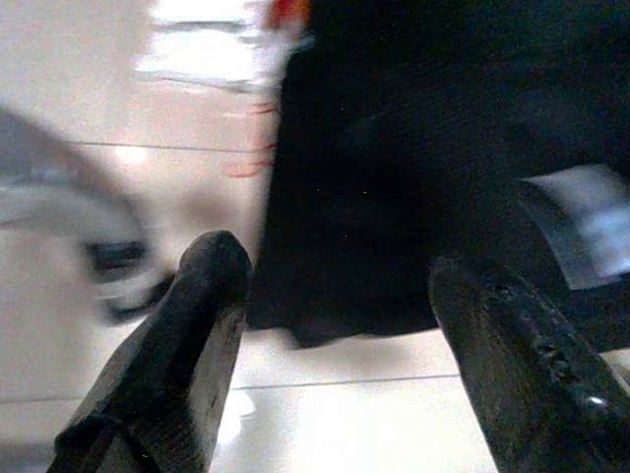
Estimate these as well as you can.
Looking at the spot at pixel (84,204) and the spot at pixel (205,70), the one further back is the spot at pixel (205,70).
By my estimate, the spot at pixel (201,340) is 2.6in from the camera.
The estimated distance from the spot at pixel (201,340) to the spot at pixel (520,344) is 2.1in.
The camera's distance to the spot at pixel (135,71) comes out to 38.5in.
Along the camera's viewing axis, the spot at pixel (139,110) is 37.0in out.
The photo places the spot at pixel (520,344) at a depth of 2.6in.
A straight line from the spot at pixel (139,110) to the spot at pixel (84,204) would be 24.5in long.
